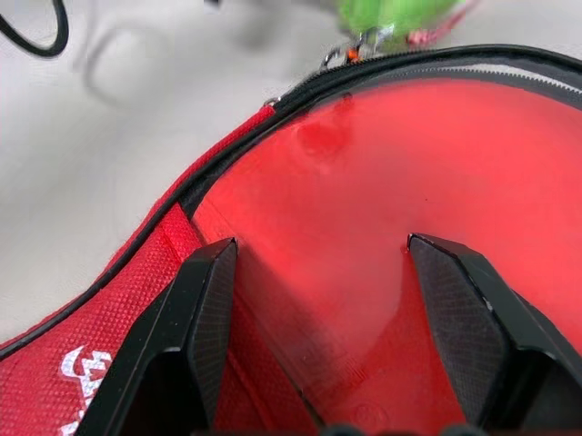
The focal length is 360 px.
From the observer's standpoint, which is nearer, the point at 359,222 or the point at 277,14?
the point at 359,222

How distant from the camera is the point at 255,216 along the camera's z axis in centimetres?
11.1

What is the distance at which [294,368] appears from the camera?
91 mm

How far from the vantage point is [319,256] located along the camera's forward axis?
0.105 meters

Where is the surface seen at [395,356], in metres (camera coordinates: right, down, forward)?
(0.028, 0.036, 0.091)

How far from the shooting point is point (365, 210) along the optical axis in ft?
0.362

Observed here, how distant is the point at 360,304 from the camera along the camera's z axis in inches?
3.86

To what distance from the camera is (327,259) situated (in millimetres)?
104

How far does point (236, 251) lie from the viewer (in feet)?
0.336

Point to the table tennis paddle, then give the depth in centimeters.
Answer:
(382,200), 11.2 centimeters

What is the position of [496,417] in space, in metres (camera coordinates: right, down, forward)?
(0.040, 0.038, 0.067)

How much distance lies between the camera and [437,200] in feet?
0.373

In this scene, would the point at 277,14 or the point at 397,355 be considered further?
the point at 277,14

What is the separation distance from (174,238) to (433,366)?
0.252ft

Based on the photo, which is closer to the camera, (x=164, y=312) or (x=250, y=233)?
(x=164, y=312)

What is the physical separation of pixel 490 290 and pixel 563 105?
0.098m

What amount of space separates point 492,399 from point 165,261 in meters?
0.082

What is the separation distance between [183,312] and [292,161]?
0.068m
